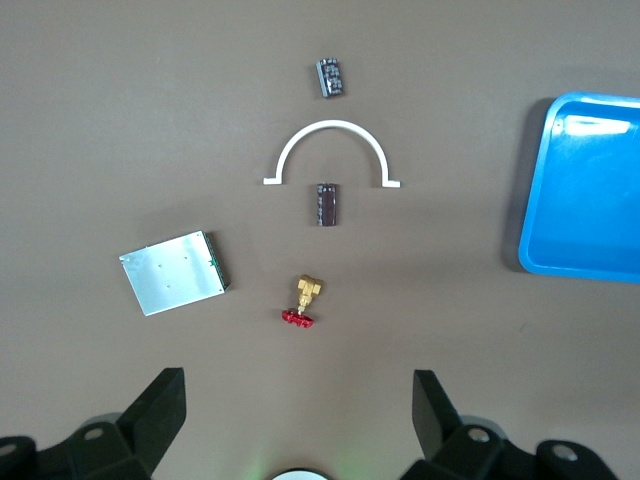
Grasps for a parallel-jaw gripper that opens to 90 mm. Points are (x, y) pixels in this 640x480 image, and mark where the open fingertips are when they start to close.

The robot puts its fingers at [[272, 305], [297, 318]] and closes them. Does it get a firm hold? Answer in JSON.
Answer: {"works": false, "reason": "finger_hits_object"}

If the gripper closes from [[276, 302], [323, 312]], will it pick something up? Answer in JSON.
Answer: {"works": true}

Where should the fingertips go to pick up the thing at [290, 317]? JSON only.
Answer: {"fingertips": [[292, 296], [316, 302]]}

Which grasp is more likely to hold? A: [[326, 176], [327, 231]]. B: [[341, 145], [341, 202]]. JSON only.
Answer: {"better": "A", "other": "slips"}

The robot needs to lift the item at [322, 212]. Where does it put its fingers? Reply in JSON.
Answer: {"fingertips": [[311, 204], [341, 204]]}

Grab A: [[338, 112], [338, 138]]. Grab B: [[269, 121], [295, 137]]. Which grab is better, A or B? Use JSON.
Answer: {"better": "A", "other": "finger_hits_object"}

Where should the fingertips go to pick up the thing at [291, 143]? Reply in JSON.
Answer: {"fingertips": [[332, 134], [333, 114]]}

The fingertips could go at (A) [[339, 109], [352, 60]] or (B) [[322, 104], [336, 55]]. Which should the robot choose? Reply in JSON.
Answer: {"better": "B", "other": "slips"}

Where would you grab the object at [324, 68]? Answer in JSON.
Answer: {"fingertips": [[313, 83], [346, 76]]}

